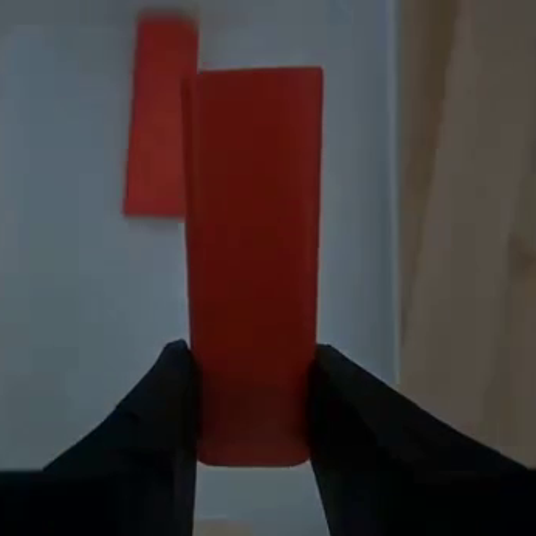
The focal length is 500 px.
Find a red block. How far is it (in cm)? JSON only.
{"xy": [253, 107], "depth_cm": 8.3}
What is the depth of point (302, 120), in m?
0.084
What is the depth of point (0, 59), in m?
0.207
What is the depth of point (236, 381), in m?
0.095
